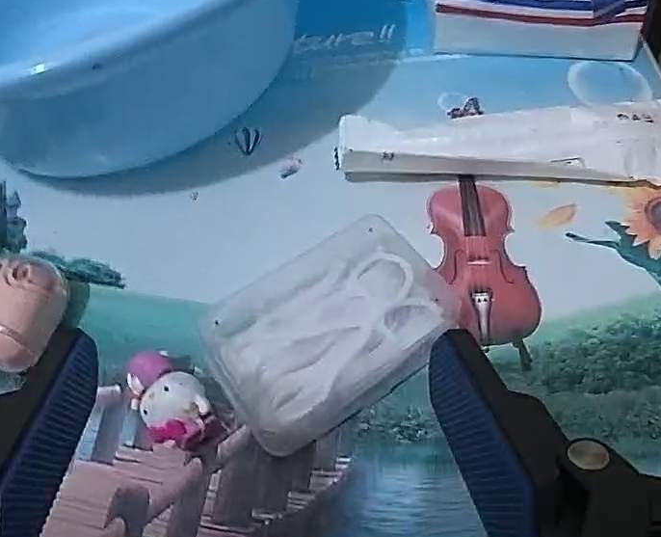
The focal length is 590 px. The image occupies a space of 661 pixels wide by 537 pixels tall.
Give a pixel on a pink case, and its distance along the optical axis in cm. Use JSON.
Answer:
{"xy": [12, 305], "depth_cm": 19.6}

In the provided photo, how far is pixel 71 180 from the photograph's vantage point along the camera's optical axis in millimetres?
265

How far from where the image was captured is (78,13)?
0.337 metres

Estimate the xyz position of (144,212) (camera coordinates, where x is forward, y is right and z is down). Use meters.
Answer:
(0.251, -0.082, -0.024)

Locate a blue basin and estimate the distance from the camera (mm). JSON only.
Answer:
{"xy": [98, 6], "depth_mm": 340}

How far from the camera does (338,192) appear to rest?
0.826 feet

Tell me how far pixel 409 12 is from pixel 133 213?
0.202 meters

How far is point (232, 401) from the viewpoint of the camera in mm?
187

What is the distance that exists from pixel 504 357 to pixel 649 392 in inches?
2.28

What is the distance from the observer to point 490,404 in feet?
0.306

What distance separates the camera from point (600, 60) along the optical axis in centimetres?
29.2

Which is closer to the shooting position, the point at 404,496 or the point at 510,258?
the point at 404,496

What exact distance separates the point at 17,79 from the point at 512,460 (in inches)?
6.84

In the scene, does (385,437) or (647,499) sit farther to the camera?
(385,437)

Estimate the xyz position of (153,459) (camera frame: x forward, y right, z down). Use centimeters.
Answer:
(18.9, -5.8, 6.7)

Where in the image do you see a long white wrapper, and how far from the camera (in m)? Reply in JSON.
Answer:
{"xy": [527, 146], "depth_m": 0.240}

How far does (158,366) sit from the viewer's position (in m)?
0.192

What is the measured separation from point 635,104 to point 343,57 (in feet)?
0.515

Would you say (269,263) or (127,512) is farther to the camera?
(269,263)

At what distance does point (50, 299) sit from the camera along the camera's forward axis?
20.7cm

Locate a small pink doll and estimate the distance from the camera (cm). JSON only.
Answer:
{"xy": [171, 401], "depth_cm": 18.2}
